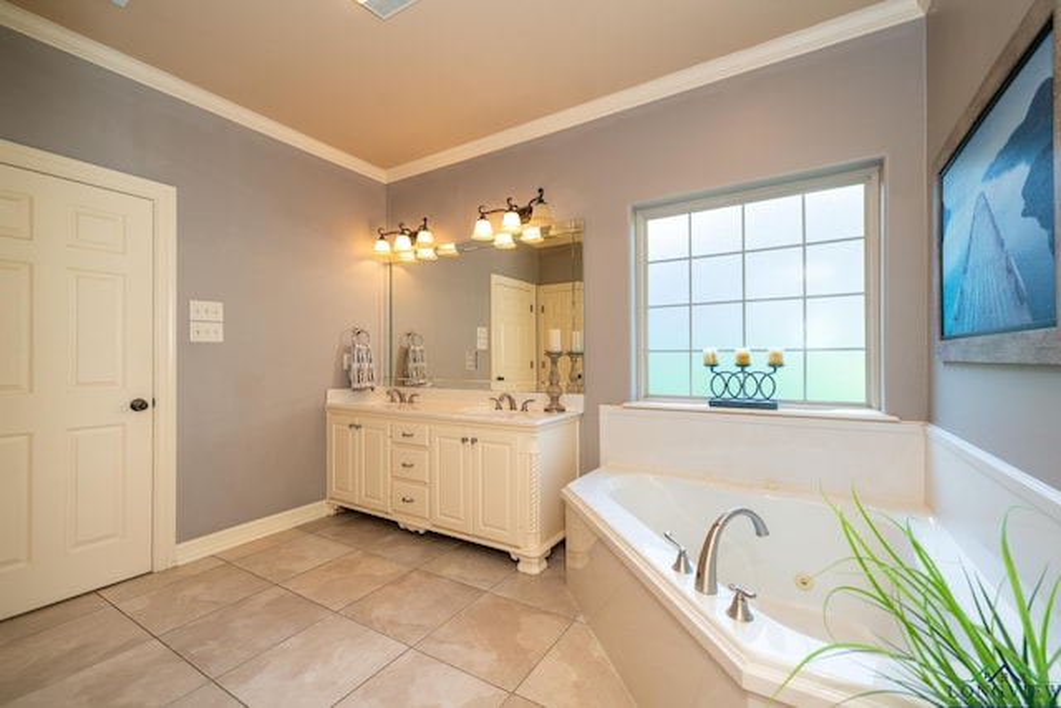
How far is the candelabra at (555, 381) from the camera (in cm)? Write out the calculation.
Opposite edges: (555, 351), (555, 413)
Actual size ≈ 37.4 cm
Size in pixels = 413 − 351 = 62 px
Focal length ≈ 450 px
Depth = focal length × actual size ÷ size in pixels = 450 × 37.4 ÷ 62 = 271.5 cm
